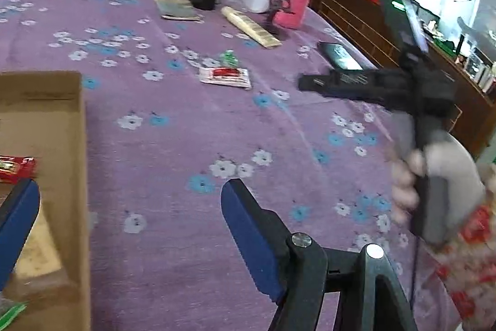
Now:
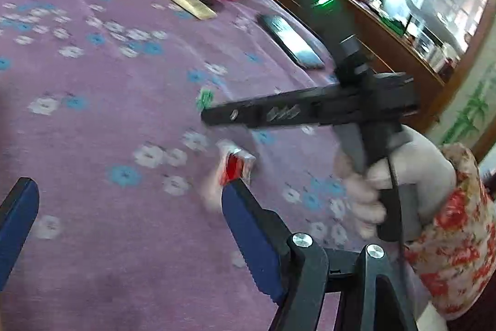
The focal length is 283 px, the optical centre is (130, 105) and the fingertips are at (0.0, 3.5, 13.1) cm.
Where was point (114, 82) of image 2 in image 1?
[192, 104]
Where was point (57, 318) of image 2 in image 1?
[137, 300]
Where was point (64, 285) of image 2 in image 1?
[144, 273]
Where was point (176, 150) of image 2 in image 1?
[245, 165]
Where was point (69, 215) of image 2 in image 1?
[151, 214]
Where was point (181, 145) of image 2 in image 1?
[250, 160]
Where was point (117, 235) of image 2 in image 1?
[192, 233]
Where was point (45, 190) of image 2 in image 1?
[132, 193]
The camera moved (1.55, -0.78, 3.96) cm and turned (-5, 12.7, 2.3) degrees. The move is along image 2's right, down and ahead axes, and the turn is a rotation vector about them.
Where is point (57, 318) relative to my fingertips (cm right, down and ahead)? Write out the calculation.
Same point in image 1: (137, 300)
Lens distortion: too large to triangulate
Estimated depth ≈ 13.3 cm
Right of the camera ≈ -4.5 cm
Down from the camera ≈ 13.1 cm
From the fingertips = (right, down, depth) - fingertips = (-4.5, 13.1, 13.3) - (0.0, 3.5, 13.1) = (-4.5, 9.6, 0.2) cm
Would closing now pinch that exact spot? no
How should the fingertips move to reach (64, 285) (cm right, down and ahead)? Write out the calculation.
Same point in image 1: (144, 273)
Lens distortion: too large to triangulate
Estimated depth ≈ 15.1 cm
Right of the camera ≈ -4.3 cm
Down from the camera ≈ 11.5 cm
From the fingertips = (right, down, depth) - fingertips = (-4.3, 11.5, 15.1) - (0.0, 3.5, 13.1) = (-4.3, 8.0, 2.0) cm
Would closing now pinch that exact spot? no
